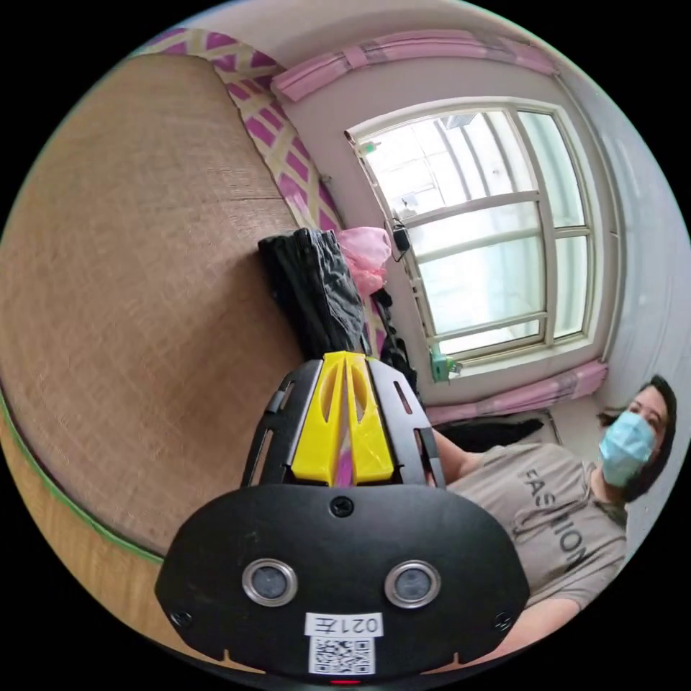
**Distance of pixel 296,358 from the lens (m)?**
Its depth is about 0.478m.

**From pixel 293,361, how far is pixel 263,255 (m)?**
Close to 0.279m.

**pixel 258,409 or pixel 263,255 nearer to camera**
It looks like pixel 258,409 is nearer.

